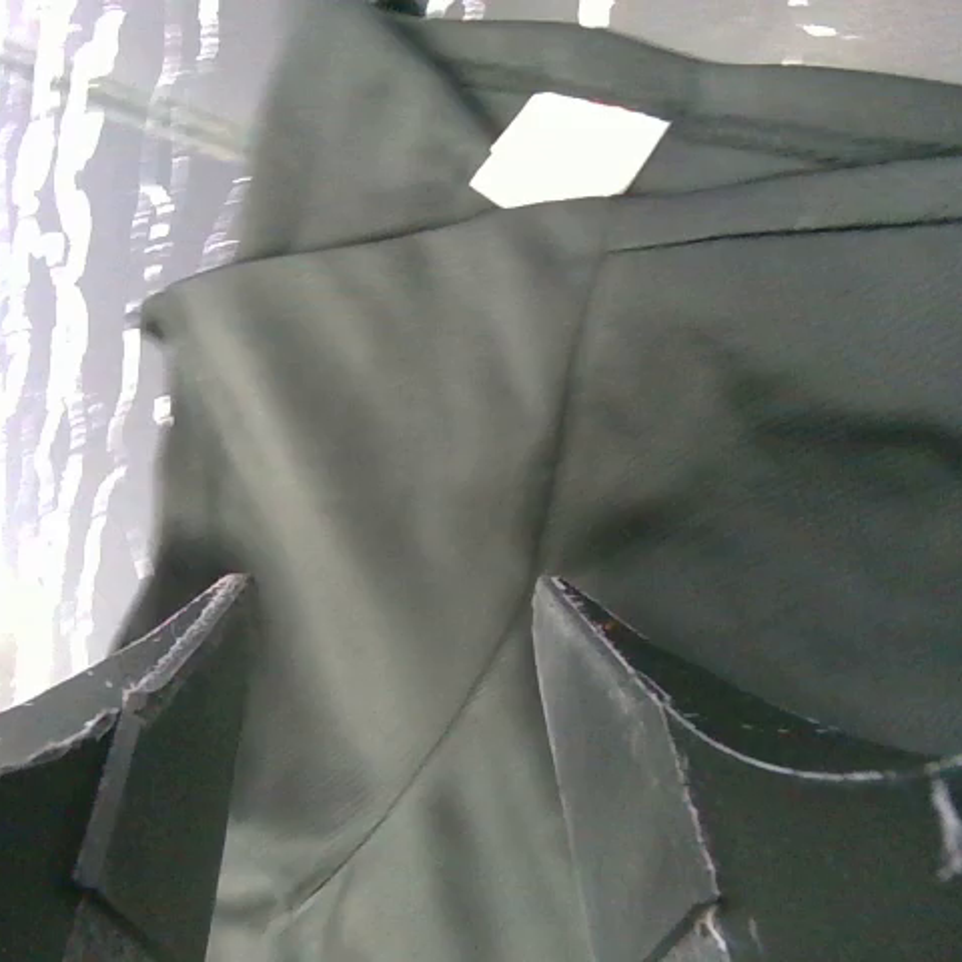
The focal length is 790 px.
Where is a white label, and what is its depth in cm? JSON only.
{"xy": [566, 153], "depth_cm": 16.1}
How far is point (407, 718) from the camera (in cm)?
18.6
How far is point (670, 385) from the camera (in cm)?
14.9
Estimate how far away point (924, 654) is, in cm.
12.3
